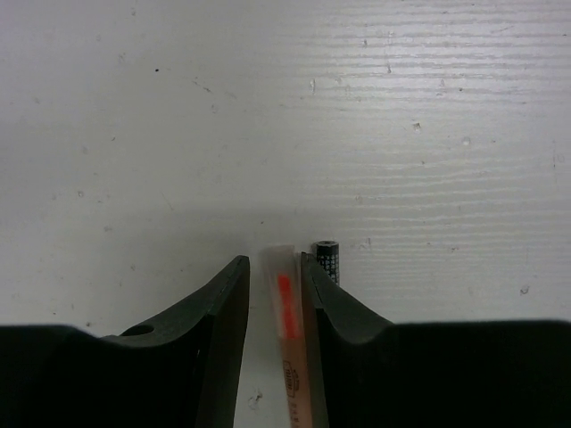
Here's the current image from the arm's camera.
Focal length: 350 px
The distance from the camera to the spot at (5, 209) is 6.4 inches.
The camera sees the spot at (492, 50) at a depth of 5.3 inches.
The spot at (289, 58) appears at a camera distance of 5.6 inches.
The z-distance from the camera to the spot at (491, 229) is 5.7 inches.
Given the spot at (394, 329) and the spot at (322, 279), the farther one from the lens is the spot at (322, 279).
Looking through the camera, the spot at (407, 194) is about 5.7 inches away.
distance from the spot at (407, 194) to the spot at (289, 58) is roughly 2.9 inches
